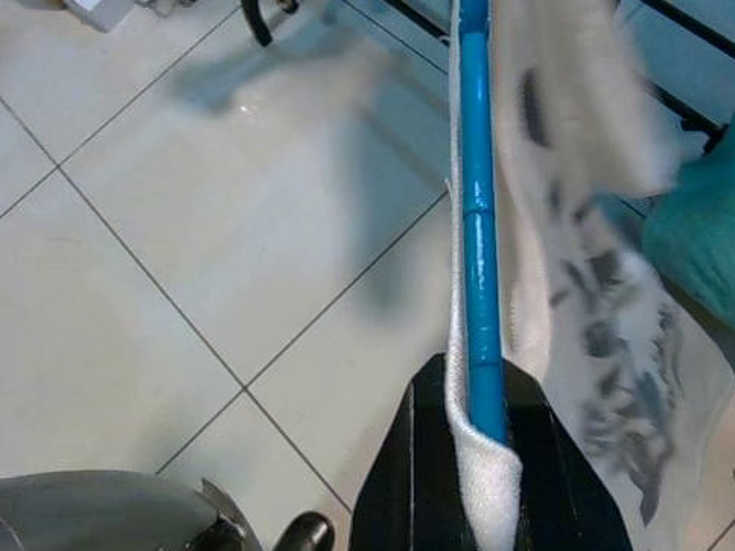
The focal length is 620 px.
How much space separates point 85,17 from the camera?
3.897 ft

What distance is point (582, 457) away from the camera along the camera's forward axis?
0.077 m

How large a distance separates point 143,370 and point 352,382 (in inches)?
12.57

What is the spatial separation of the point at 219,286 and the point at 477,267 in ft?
2.902

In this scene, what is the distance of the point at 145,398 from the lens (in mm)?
906

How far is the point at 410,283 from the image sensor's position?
0.854m

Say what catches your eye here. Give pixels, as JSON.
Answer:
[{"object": "blue hanger", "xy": [472, 133]}]

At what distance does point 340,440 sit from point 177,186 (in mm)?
492

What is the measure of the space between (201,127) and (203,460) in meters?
0.535

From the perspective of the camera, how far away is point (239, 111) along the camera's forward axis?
1.035 meters

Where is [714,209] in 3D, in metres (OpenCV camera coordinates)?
(0.369, -0.071, 0.628)

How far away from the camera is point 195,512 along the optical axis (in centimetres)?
45.8

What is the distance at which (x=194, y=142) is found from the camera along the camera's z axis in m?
1.035

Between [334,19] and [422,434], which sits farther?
[334,19]

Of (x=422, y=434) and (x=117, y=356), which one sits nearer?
(x=422, y=434)

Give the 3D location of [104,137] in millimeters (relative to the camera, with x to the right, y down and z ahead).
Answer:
(-448, -235, 1090)

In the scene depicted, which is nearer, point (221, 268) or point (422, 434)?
point (422, 434)

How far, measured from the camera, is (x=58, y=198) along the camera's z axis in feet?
3.503
